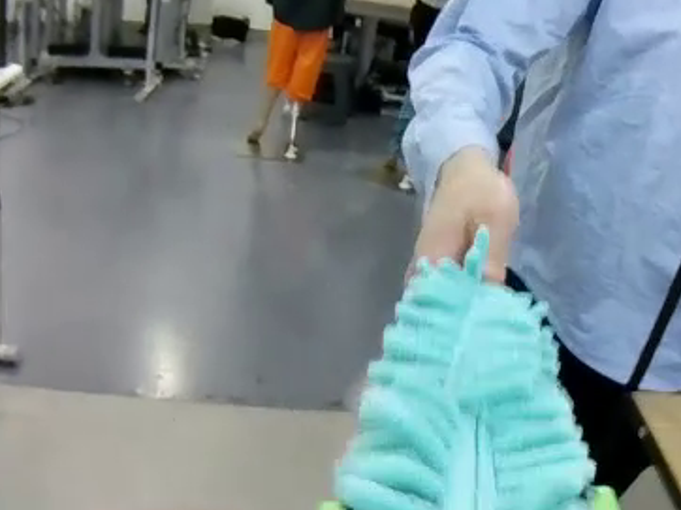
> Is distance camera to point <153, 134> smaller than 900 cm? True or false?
true
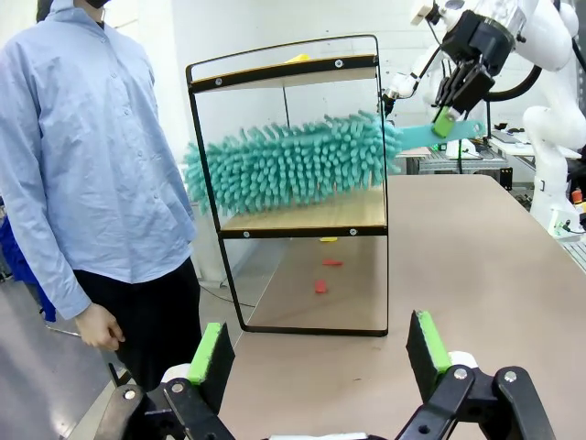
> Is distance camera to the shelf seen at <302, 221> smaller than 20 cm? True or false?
false
